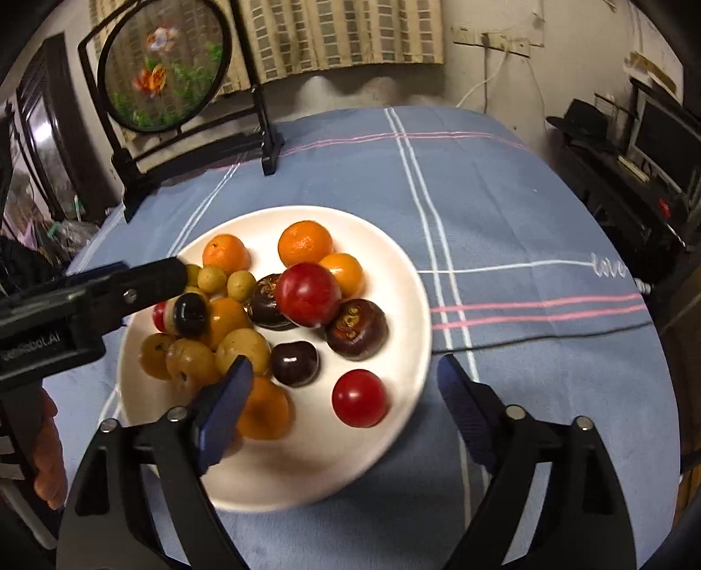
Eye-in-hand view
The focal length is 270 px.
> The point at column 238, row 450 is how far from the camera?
Looks like 5.7 in.
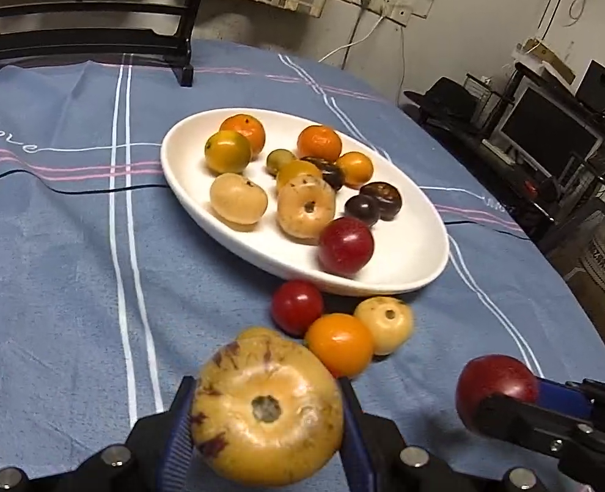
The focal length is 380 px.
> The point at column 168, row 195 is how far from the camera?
Looks like 10.8 in.
